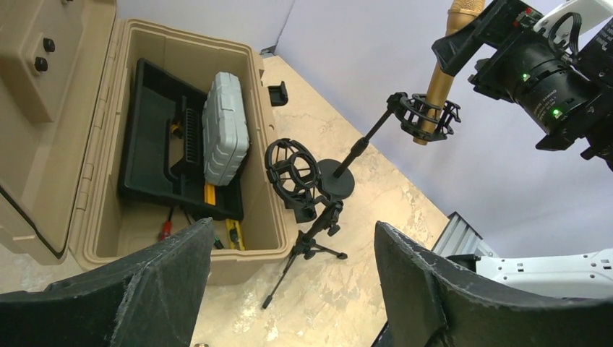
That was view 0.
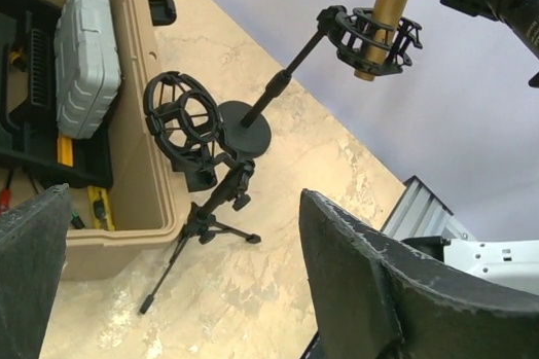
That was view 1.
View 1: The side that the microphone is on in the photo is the right.
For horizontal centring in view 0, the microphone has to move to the left.
